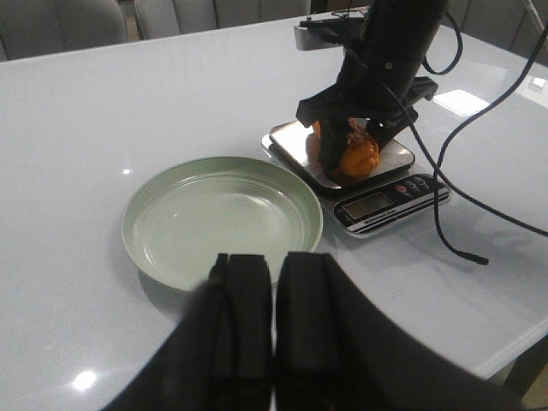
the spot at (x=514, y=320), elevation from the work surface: 0 mm
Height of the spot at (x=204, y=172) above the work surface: 17 mm
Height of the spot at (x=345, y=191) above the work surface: 32 mm
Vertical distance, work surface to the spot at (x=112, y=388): 0 mm
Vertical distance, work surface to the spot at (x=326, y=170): 45 mm
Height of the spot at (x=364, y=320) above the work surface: 247 mm
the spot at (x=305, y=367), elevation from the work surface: 244 mm
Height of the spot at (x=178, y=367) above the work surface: 249 mm
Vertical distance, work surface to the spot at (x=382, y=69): 169 mm
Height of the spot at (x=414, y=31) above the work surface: 204 mm
